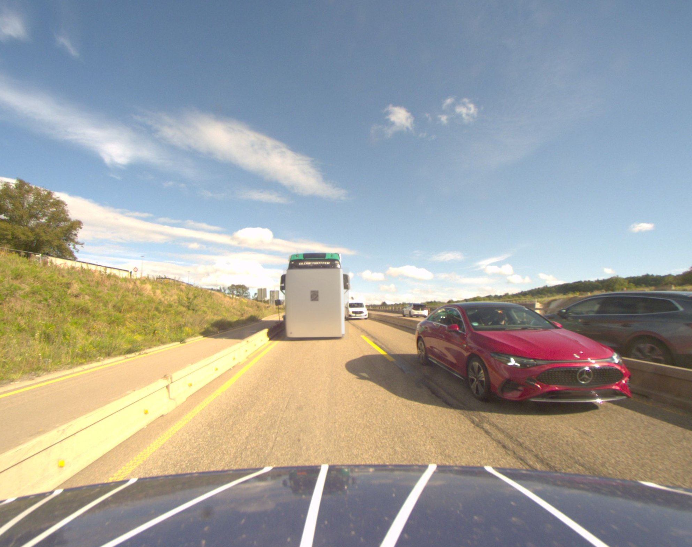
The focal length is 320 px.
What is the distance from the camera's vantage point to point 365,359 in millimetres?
9108

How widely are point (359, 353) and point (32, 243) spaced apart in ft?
167

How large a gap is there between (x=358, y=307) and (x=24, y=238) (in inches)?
1565

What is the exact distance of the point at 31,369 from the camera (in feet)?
23.0

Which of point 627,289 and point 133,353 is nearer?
point 133,353

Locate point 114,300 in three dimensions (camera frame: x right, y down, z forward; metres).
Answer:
(-12.56, 1.45, 16.34)

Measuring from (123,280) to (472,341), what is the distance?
25306 mm

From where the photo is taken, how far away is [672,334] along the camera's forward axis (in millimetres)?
5558

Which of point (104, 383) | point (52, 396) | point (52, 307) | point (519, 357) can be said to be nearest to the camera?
point (519, 357)

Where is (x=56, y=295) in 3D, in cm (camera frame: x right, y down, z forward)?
(-1361, 104, 1405)

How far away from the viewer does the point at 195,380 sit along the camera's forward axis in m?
5.50

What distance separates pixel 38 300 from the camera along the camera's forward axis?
12748mm

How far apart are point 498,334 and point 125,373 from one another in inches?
344

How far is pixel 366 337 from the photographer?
48.3ft

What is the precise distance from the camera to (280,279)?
13286 millimetres

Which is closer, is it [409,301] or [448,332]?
[448,332]

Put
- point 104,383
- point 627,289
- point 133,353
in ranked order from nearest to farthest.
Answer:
point 104,383
point 133,353
point 627,289

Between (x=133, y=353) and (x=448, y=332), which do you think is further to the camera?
(x=133, y=353)

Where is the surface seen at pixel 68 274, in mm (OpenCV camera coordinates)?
(-14874, 45, 16169)

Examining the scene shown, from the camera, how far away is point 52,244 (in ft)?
123

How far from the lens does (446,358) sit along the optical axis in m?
6.02

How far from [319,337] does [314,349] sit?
3758 mm

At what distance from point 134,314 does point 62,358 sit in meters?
10.2
